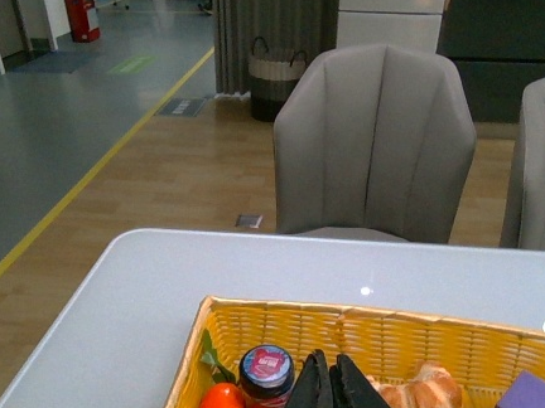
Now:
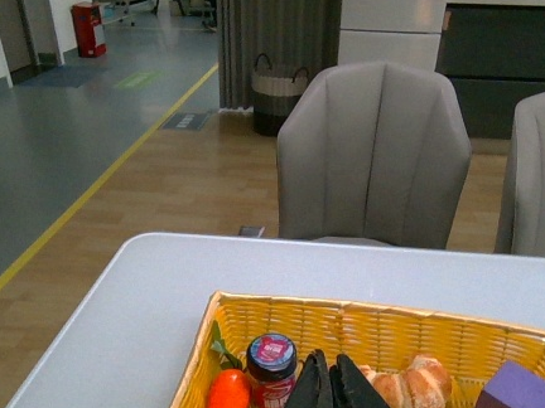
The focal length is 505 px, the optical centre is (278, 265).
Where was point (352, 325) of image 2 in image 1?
[354, 331]
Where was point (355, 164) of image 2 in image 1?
[355, 152]
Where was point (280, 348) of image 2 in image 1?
[276, 361]
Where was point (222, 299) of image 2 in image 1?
[214, 304]
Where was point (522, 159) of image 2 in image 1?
[531, 146]
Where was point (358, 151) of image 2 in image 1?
[358, 139]
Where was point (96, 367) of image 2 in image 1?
[80, 377]
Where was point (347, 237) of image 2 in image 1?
[347, 228]
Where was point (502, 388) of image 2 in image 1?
[518, 404]
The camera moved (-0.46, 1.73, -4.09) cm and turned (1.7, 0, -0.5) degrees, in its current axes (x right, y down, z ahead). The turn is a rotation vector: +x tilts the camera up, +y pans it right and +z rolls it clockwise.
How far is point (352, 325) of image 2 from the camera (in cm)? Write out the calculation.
Match in image 1: (354, 331)
Lens distortion: small
Without the rotation = (354, 331) rotated by (-1.7, 0, 0.5) degrees = (354, 347)
Disparity in y = 347 − 325 = 22 px
Pixels from centre = 347 − 265 = 82 px
Depth = (focal length × move down − pixels from centre × move ahead) / disparity = (505 × 1.73 − 82 × (-4.09)) / 22 = (873.65 − (-335.38)) / 22 = 1209.03 / 22 = 55.0 cm
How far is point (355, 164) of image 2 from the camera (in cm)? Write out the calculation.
Match in image 1: (355, 152)
Lens distortion: small
Without the rotation = (355, 152) rotated by (-1.7, 0, 0.5) degrees = (355, 168)
Disparity in y = 168 − 164 = 4 px, too small to triangulate
Depth by eye ≈ 119.6 cm
